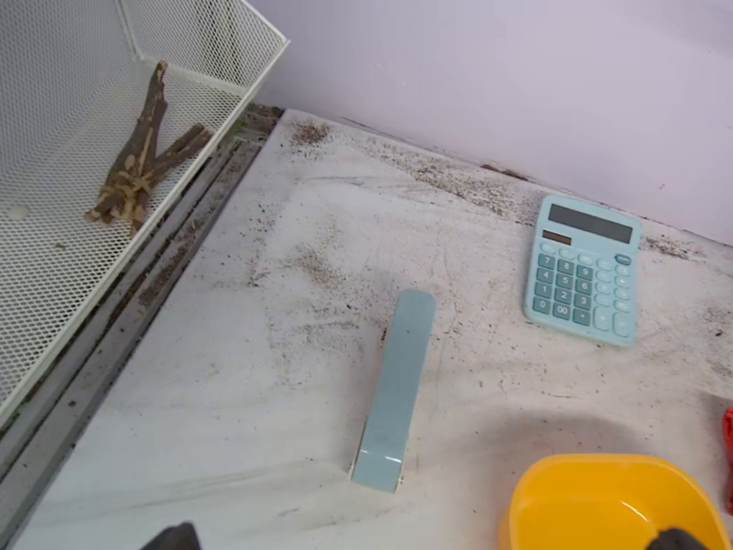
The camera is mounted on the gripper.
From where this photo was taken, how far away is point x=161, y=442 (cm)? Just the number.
37.9
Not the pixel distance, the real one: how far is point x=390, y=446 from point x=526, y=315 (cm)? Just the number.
20.6
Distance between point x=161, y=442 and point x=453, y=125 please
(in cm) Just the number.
43.4
